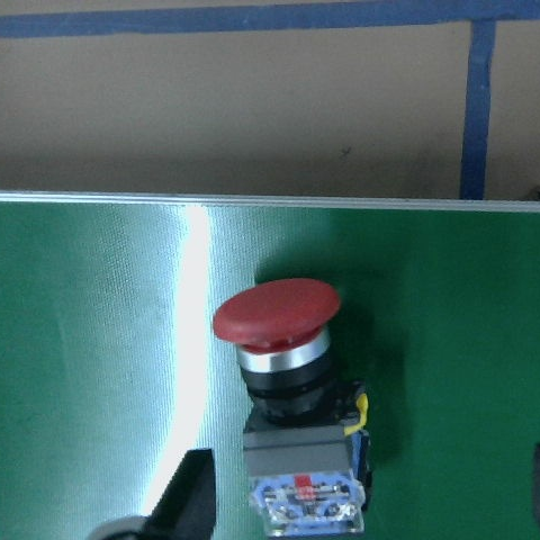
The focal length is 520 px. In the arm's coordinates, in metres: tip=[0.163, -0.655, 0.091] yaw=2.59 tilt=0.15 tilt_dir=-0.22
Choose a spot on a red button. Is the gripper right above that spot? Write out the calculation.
Red button: pixel (276, 315)
Where the gripper would land: (370, 456)
Gap right in the image ≈ -0.025 m
Gap up in the image ≈ 0.047 m
Image right, in the arm's axes = (cos(yaw), sin(yaw)) = (cos(2.59), sin(2.59)) = (-0.852, 0.524)
Image up, in the arm's axes = (-sin(yaw), cos(yaw)) = (-0.524, -0.852)
Move = gap right * image right + gap up * image up = -0.025 * (-0.852, 0.524) + 0.047 * (-0.524, -0.852) = (-0.003, -0.053) m
New position = tip + move = (0.163, -0.655) + (-0.003, -0.053) = (0.160, -0.708) m
Distance to move = sqrt((-0.003)^2 + (-0.053)^2) = 0.053 m
Lined up (within 0.02 m)? 0.053 >= 0.02, so no
